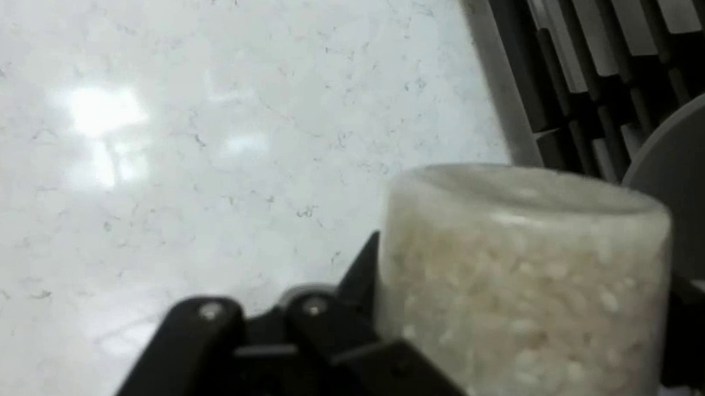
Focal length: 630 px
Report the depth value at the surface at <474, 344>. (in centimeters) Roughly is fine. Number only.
12

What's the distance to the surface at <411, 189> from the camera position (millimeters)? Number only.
131

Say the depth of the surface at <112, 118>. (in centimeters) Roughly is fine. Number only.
50

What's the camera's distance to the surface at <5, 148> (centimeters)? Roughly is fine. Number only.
47

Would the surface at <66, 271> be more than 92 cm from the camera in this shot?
No

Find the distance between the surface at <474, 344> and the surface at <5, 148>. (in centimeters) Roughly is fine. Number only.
45

